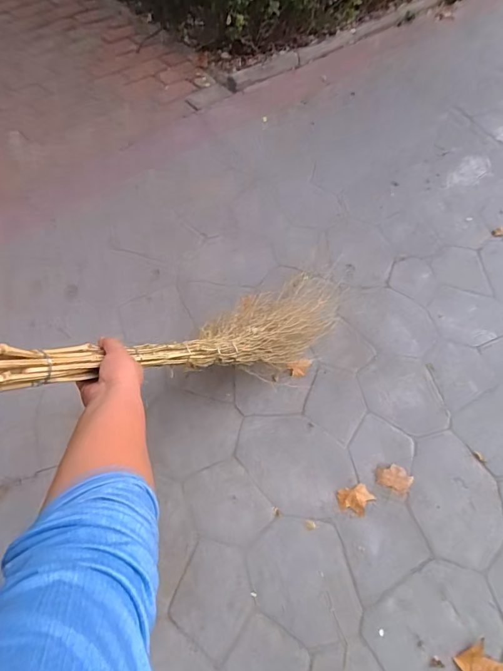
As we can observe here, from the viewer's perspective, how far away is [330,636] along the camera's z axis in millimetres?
1068

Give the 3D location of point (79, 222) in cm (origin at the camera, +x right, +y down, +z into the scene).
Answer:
(-74.3, -48.8, 179.5)

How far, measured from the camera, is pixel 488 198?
2.092 meters

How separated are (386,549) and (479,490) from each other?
37.3cm

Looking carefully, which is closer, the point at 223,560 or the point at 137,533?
the point at 137,533

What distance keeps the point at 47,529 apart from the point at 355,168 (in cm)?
211.1

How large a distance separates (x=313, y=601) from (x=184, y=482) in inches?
18.70

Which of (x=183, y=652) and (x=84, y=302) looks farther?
(x=84, y=302)

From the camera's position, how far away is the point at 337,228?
1814 mm

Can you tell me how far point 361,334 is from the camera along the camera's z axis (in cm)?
156.9

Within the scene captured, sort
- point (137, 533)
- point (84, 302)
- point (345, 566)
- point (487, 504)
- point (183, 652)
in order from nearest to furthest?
point (137, 533), point (183, 652), point (345, 566), point (487, 504), point (84, 302)

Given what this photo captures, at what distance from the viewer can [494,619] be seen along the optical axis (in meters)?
1.130

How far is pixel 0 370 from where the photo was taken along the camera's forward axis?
0.397 metres

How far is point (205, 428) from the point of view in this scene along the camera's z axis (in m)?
1.330

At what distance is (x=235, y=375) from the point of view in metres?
1.410

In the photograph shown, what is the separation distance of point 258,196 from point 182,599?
1613 millimetres

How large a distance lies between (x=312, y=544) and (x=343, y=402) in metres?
0.461

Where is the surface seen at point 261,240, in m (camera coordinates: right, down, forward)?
(0.044, -0.402, 1.760)

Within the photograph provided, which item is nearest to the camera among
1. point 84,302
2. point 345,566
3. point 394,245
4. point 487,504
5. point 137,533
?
point 137,533

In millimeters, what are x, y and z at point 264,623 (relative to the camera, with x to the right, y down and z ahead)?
(33, 750, 1081)

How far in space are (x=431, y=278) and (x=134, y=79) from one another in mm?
2008

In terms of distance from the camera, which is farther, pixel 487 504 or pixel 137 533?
pixel 487 504

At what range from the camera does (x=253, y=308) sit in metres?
1.448
